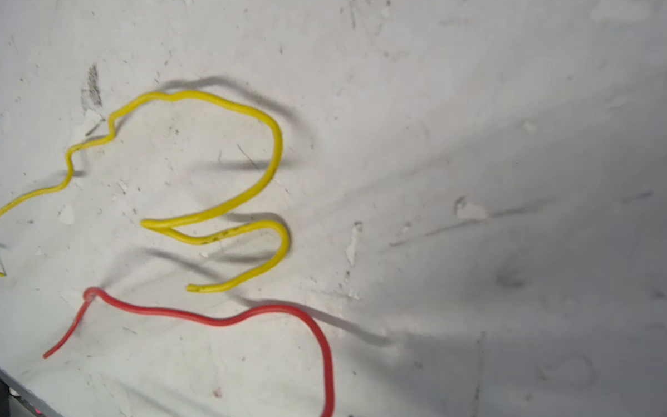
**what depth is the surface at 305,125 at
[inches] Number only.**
5

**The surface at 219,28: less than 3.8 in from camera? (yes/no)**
No.

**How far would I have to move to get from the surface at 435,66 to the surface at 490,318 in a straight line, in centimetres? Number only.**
6

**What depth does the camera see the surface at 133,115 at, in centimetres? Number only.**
16

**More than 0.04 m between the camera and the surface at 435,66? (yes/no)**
Yes.

